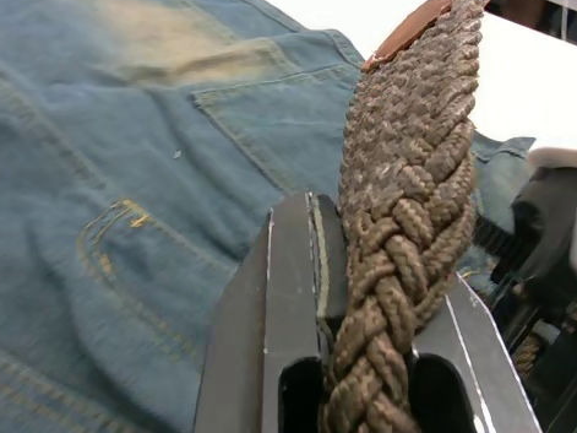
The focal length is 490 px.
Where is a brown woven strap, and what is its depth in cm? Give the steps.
Location: (407, 169)
Edges: (344, 226), (469, 237)
Size in the image = sqrt((469 - 344)^2 + (237 - 226)^2) = 125 px
Physical size ≈ 1.8 cm
Distance = focal length * physical size / size in the image = 490 * 1.8 / 125 = 7.1 cm
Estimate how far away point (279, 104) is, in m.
0.36
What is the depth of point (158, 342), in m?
0.19
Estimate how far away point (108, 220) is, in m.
0.23
